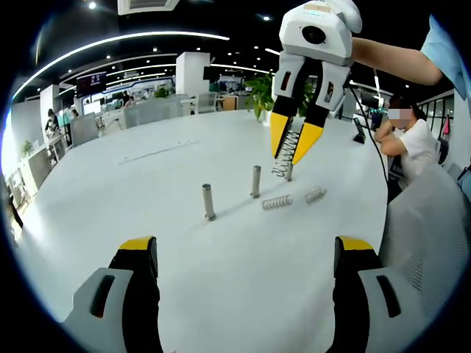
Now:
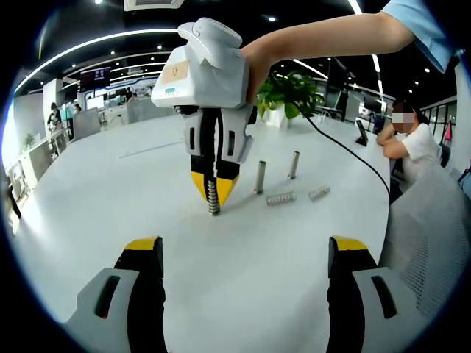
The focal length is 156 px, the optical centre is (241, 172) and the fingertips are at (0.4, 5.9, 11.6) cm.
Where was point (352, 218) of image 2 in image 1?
[350, 218]
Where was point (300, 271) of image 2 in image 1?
[298, 272]
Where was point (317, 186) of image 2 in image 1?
[313, 188]
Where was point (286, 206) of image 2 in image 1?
[282, 210]
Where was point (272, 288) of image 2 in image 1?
[270, 290]
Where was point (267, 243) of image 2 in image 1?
[263, 246]
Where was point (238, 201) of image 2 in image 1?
[234, 206]
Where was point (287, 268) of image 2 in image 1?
[284, 270]
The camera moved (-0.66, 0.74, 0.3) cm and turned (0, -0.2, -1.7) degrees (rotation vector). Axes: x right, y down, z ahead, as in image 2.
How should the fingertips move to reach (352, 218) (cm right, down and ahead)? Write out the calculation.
Same point in image 1: (350, 218)
Lens distortion: too large to triangulate
Estimated depth ≈ 20.8 cm
Right of the camera ≈ 19.0 cm
Down from the camera ≈ 7.9 cm
From the fingertips = (right, down, depth) - fingertips = (19.0, 7.9, 20.8) - (0.4, 5.9, 11.6) = (18.6, 2.0, 9.2) cm
Between the fingers? no
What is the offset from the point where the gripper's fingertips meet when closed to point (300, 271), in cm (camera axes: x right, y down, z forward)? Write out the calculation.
Same point in image 1: (298, 272)
Lens distortion: too large to triangulate
Estimated depth ≈ 13.9 cm
Right of the camera ≈ 6.6 cm
Down from the camera ≈ 11.0 cm
From the fingertips = (right, down, depth) - fingertips = (6.6, 11.0, 13.9) - (0.4, 5.9, 11.6) = (6.2, 5.1, 2.3) cm
Between the fingers? no
